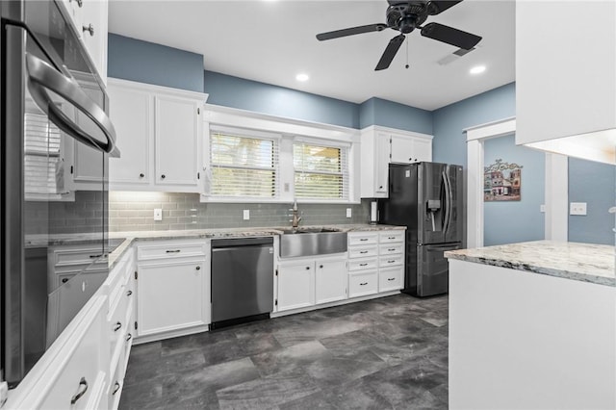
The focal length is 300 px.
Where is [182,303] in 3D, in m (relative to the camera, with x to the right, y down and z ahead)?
(-1.16, 0.91, 2.75)

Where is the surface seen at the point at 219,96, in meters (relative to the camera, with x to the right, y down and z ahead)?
(-1.07, -1.31, 3.62)

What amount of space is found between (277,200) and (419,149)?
249 centimetres

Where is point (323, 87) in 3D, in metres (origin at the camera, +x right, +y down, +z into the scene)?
(0.21, -1.59, 4.04)

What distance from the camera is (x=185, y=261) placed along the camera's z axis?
9.07 ft

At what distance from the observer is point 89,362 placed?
2.86ft

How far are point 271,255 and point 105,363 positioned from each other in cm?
201

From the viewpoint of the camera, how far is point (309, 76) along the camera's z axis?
372 cm

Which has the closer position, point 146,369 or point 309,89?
point 146,369

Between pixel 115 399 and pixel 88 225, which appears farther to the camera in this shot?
pixel 115 399

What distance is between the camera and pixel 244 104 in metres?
3.76

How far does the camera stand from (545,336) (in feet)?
3.78

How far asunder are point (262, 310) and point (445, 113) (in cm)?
414

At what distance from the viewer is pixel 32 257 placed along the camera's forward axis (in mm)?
490

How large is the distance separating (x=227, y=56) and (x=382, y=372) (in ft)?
11.0

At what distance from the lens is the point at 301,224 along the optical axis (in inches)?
163

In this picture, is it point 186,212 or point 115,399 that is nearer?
point 115,399

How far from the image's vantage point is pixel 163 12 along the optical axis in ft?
8.39

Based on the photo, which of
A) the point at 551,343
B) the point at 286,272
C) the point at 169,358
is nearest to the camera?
the point at 551,343

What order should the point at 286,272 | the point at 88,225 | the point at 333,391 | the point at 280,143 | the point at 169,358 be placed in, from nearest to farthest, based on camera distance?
1. the point at 88,225
2. the point at 333,391
3. the point at 169,358
4. the point at 286,272
5. the point at 280,143

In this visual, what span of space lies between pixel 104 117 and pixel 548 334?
1642 millimetres

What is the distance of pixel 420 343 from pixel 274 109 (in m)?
3.16

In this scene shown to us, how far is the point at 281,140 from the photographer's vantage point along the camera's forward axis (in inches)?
157
